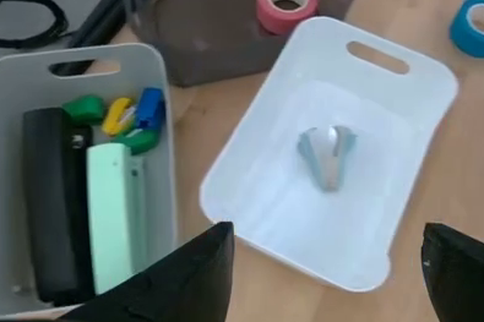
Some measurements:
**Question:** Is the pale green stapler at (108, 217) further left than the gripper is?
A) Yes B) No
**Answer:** A

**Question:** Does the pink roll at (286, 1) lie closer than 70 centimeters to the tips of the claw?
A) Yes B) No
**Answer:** A

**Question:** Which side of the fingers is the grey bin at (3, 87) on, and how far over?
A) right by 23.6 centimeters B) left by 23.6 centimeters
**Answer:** B

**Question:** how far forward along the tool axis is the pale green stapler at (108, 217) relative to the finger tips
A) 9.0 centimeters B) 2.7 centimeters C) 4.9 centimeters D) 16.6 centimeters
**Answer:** D

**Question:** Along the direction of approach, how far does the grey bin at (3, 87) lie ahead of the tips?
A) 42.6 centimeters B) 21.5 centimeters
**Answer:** B

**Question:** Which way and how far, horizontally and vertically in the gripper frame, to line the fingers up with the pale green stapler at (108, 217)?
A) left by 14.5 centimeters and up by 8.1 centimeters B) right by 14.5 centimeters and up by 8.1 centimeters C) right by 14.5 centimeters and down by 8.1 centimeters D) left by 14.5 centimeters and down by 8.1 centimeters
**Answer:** D

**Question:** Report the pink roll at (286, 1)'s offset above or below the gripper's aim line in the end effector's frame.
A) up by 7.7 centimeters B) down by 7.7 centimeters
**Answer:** A

